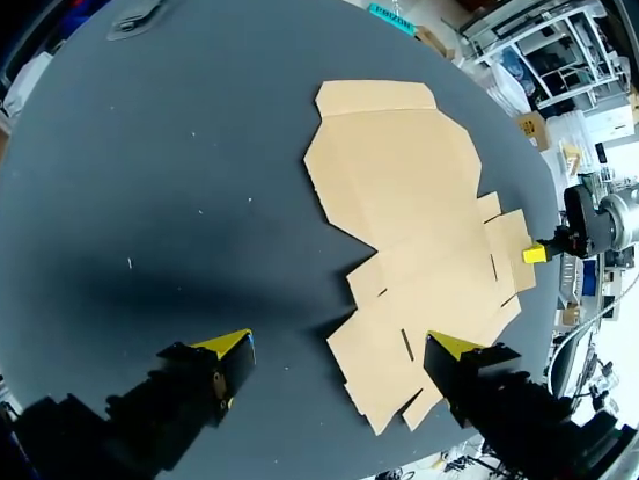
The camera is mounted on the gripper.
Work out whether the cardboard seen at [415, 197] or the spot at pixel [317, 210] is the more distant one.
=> The cardboard seen at [415, 197] is deeper.
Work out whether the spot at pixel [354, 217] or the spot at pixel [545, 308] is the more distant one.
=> The spot at pixel [545, 308] is deeper.
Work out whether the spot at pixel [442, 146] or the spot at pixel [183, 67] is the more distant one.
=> The spot at pixel [442, 146] is deeper.
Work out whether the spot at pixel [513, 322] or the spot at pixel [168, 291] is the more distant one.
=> The spot at pixel [513, 322] is deeper.
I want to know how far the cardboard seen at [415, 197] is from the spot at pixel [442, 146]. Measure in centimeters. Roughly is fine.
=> 10 cm or so.
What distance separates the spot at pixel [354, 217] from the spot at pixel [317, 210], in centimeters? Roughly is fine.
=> Around 3 cm, point to point.
